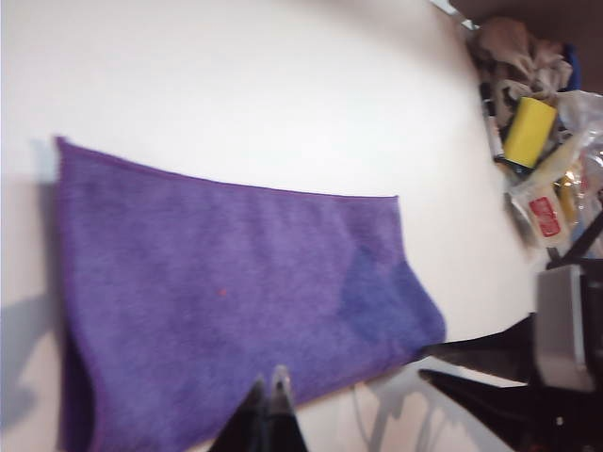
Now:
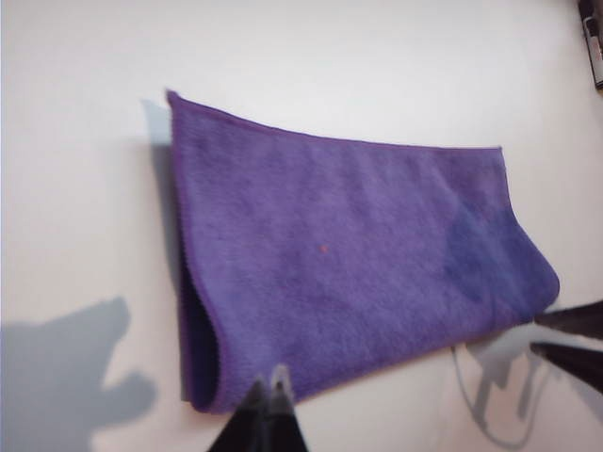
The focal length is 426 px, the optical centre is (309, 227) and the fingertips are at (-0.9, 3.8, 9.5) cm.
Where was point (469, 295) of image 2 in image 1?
[359, 333]
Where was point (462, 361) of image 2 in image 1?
[360, 398]
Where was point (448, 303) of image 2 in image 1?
[338, 342]
